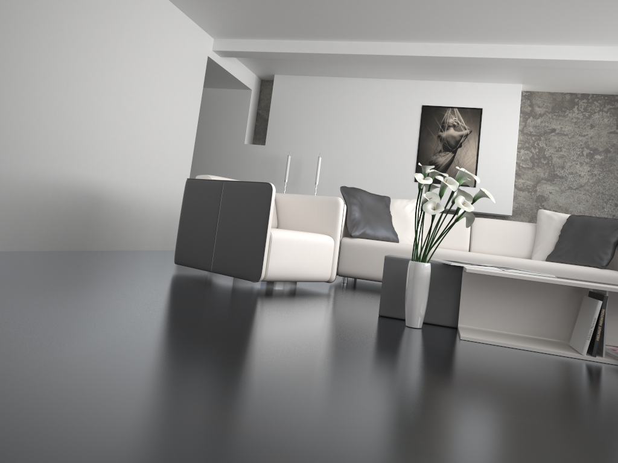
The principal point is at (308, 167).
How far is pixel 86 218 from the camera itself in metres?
4.42

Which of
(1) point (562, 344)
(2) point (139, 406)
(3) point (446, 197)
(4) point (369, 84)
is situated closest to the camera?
(2) point (139, 406)

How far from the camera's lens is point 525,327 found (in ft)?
8.44

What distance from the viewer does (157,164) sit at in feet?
17.6

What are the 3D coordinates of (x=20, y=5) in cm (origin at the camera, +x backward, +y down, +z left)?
(-361, -111, 196)

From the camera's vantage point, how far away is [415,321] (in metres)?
2.52

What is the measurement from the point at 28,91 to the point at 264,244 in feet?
6.69

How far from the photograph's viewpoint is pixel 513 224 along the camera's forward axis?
4.72m

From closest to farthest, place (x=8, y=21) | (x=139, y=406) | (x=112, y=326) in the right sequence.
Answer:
(x=139, y=406) < (x=112, y=326) < (x=8, y=21)

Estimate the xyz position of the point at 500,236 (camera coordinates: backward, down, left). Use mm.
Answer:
(-4679, 601, -1682)

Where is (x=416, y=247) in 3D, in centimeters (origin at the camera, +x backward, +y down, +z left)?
(-256, 38, -52)

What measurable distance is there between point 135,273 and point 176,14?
123 inches

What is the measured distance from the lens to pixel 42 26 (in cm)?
380

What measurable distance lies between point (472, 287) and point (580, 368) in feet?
2.17

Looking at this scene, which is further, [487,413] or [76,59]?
[76,59]

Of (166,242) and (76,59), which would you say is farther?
(166,242)

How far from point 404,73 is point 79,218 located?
419 cm

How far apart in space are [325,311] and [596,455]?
165cm

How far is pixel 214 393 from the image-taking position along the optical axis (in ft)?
4.01

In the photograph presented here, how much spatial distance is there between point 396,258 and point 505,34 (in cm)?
328

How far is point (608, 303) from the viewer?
251 centimetres

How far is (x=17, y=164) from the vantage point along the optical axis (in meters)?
3.69

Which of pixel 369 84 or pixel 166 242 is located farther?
pixel 369 84
